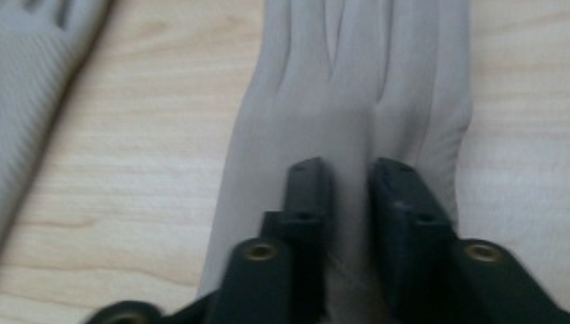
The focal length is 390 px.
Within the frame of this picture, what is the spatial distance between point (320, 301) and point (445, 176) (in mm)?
52

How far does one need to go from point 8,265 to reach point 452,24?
0.565 feet

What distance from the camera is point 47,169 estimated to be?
158mm

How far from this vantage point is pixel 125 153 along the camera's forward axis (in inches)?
6.04

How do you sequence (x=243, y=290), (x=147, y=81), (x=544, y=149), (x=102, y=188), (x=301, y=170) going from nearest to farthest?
(x=243, y=290) < (x=301, y=170) < (x=544, y=149) < (x=102, y=188) < (x=147, y=81)

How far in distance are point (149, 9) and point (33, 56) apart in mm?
54

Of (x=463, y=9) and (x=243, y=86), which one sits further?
(x=243, y=86)

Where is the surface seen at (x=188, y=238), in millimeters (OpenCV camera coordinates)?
(-32, 26, 130)

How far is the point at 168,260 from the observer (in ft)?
0.42

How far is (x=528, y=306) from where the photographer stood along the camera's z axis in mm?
51

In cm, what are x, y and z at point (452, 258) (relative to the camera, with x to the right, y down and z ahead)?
(2.9, 1.7, 6.4)

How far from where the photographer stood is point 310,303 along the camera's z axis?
7.5 centimetres

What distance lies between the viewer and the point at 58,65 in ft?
0.57

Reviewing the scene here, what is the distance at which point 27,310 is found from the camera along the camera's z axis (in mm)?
131

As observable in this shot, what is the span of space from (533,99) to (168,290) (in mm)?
136

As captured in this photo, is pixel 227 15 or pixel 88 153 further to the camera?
pixel 227 15

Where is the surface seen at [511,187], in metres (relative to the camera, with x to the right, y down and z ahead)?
(0.070, 0.008, 0.115)

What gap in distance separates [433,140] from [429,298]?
47 mm

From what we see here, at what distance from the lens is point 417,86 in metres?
0.11

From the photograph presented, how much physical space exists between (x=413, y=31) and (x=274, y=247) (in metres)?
0.09

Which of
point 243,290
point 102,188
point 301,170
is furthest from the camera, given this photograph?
point 102,188

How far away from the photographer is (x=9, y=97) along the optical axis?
17.3 centimetres

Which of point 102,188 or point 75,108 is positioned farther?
point 75,108
